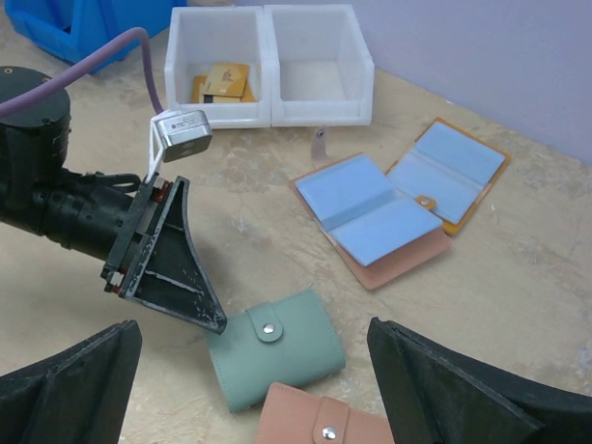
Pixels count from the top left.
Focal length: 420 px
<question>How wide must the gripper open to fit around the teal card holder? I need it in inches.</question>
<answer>2.8 inches</answer>
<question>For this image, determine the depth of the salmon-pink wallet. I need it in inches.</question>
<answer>12.1 inches</answer>
